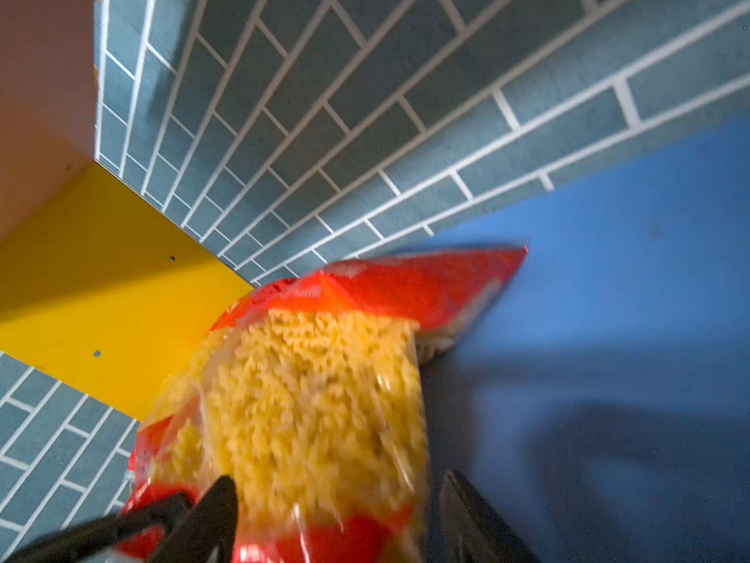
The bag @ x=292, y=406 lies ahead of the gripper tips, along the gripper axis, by 0.056m.
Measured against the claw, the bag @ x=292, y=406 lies left.
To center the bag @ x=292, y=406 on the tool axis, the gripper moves 0.018m left and 0.024m down.
